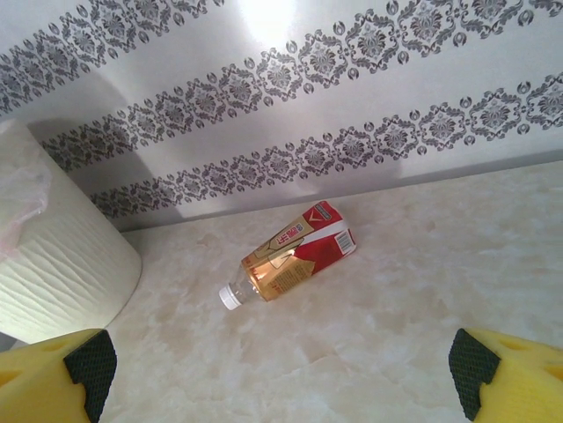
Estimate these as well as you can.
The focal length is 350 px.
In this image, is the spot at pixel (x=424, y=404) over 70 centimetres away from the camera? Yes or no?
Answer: no
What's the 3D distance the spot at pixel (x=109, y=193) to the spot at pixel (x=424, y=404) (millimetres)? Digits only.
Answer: 650
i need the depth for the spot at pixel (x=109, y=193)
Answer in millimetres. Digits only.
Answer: 694
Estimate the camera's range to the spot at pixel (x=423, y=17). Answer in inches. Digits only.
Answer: 14.3
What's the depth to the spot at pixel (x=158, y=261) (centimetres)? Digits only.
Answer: 63.0
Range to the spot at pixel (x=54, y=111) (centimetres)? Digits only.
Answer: 56.9
